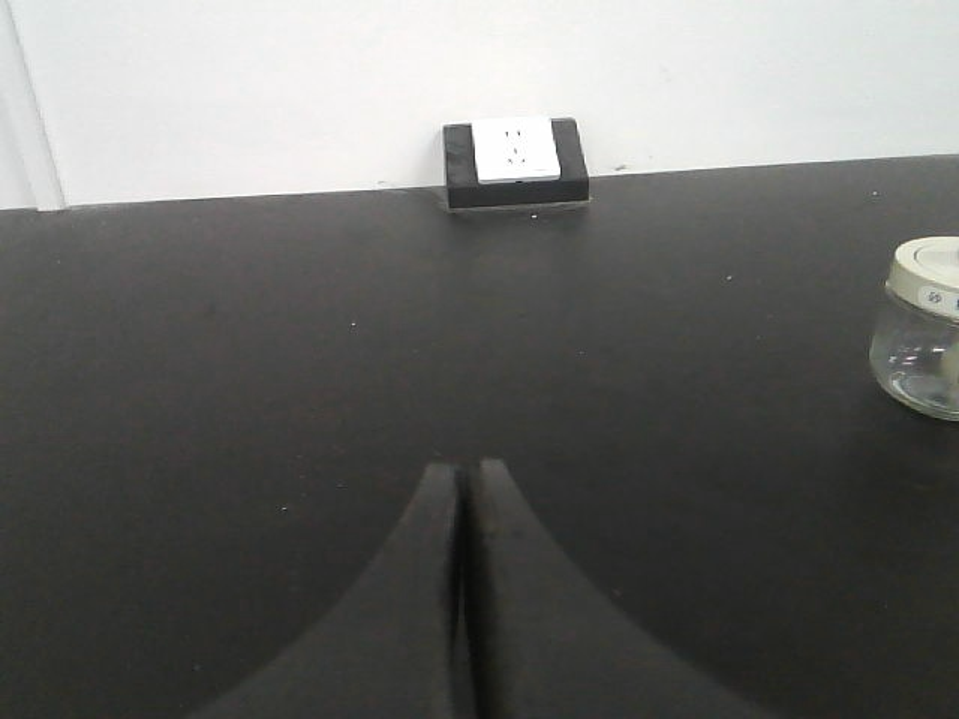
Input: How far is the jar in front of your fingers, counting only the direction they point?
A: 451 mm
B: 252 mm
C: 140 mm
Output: B: 252 mm
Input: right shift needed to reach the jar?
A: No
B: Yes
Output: B: Yes
